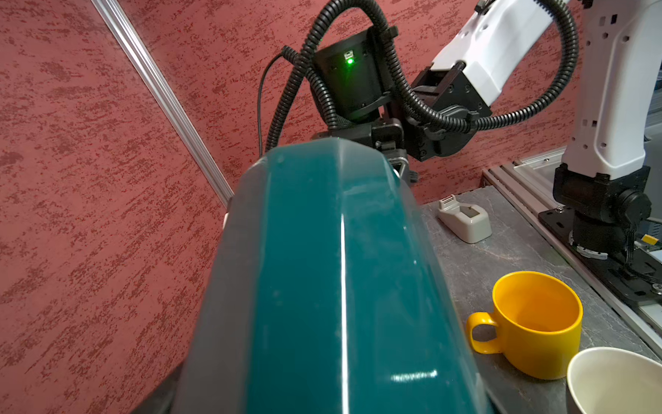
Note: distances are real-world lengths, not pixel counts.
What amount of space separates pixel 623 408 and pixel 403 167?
1.048 ft

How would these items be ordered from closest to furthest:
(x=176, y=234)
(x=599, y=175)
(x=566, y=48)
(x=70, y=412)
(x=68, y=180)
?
(x=566, y=48) < (x=599, y=175) < (x=70, y=412) < (x=68, y=180) < (x=176, y=234)

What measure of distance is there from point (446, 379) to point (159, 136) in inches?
29.37

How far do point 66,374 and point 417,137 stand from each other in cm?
55.2

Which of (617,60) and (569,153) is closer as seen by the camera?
(617,60)

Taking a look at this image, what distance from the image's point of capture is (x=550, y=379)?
31.2 centimetres

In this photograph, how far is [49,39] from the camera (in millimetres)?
435

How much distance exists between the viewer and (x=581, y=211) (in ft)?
1.186

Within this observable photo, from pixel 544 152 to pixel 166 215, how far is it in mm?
956

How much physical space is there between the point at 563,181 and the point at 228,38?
70.7cm

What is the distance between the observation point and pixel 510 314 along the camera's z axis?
0.358 m

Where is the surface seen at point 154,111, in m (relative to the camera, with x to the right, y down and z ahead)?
(-0.446, -0.226, 0.618)

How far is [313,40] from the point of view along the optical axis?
18.1cm

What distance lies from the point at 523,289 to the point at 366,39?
0.349m

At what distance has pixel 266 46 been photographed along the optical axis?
1.915 feet

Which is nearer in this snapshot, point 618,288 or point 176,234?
point 618,288

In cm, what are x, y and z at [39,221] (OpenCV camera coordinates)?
(-43.4, 1.9, 36.4)

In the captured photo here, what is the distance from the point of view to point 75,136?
1.434 ft

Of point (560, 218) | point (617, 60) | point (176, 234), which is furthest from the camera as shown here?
point (176, 234)

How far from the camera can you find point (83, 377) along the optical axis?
0.372m

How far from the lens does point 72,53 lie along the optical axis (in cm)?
46.6

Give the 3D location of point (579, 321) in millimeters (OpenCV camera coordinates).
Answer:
(255, 109, 261)

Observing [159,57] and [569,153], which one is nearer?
[569,153]
